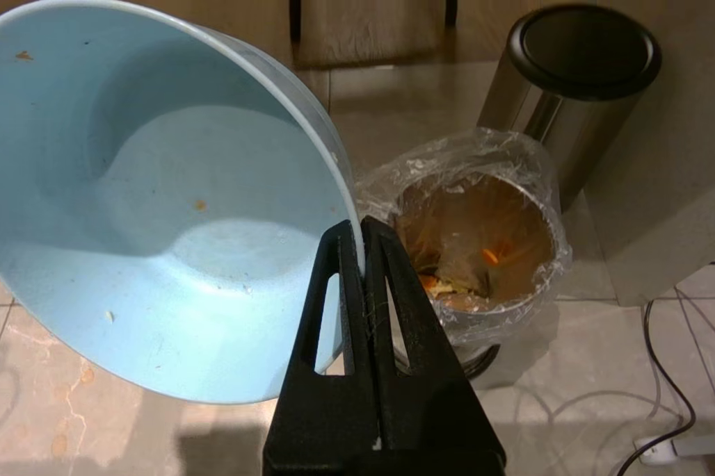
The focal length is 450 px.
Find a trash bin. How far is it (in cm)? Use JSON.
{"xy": [579, 67], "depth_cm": 61.6}
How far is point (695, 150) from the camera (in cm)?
58.6
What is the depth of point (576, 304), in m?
0.779
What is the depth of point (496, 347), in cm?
73.4
